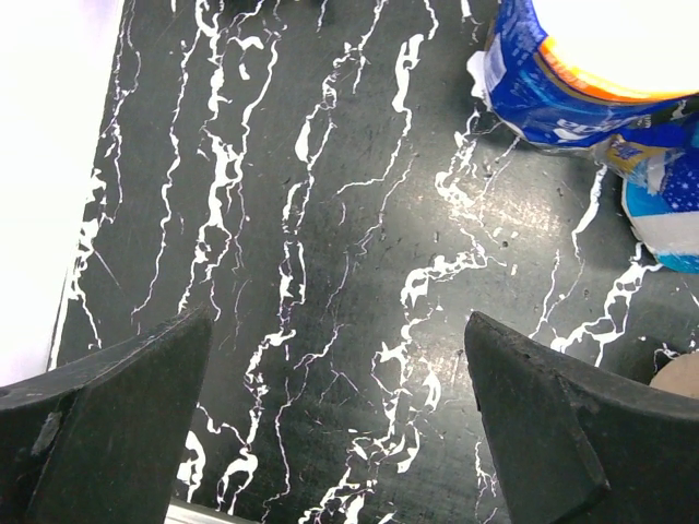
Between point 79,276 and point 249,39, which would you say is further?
point 79,276

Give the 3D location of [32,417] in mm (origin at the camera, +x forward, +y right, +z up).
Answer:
(64, -47, -23)

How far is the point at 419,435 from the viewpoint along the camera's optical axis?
0.30 metres

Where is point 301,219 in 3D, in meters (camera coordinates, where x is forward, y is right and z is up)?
(0.301, -0.028, 0.031)

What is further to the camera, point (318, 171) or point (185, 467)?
point (185, 467)

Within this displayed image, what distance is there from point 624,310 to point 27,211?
416mm

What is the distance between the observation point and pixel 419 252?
0.30m

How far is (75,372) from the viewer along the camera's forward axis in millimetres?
87

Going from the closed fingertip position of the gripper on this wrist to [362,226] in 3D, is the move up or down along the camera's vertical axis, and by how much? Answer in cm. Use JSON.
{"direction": "up", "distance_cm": 4.5}

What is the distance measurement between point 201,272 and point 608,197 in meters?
0.28

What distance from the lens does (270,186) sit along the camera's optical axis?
301 mm

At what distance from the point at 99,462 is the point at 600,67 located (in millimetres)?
220

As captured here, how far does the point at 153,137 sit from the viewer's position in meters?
0.30

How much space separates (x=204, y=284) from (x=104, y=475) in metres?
0.23

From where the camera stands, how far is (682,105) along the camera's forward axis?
0.27m

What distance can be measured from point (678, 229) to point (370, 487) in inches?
10.19

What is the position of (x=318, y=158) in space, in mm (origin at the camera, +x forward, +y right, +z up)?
(297, -16, 73)

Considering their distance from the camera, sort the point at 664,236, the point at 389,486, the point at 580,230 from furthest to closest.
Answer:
1. the point at 389,486
2. the point at 580,230
3. the point at 664,236

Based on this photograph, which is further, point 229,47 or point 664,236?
point 229,47

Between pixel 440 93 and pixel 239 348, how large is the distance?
8.94 inches

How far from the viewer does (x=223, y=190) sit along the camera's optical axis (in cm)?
30.4

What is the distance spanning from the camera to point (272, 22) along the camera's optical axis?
0.958ft

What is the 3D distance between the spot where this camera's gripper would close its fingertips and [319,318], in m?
0.16

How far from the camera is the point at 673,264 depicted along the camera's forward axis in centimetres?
26.4

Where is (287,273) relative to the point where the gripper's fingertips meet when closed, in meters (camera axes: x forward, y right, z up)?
(0.155, -0.036, 0.013)

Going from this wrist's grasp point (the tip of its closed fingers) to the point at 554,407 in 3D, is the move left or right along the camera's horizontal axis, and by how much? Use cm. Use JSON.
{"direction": "right", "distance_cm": 4.5}

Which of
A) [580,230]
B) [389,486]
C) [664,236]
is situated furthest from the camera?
[389,486]
